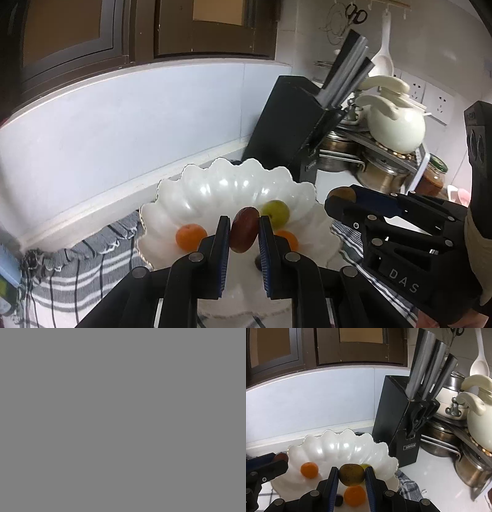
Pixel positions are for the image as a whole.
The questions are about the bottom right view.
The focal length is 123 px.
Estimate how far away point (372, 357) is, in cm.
37.5
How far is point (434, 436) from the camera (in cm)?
31.5
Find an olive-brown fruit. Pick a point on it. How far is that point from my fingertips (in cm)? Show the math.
Where the fingertips would meet: pixel (352, 471), depth ≈ 12.9 cm
Olive-brown fruit: pixel (351, 475), depth ≈ 11.2 cm
Ahead = object depth − fingertip depth = 11.2 − 12.9 = -1.7 cm
Right of the fingertips ≈ -0.1 cm
Down from the fingertips ≈ -0.1 cm
Total distance = √(ahead² + right² + down²) = √((-1.7)² + (-0.1)² + (-0.1)²) = 1.7 cm
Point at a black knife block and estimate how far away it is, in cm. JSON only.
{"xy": [405, 427], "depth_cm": 26.0}
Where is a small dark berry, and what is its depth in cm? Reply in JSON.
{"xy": [339, 500], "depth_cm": 22.6}
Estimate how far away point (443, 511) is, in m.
0.188
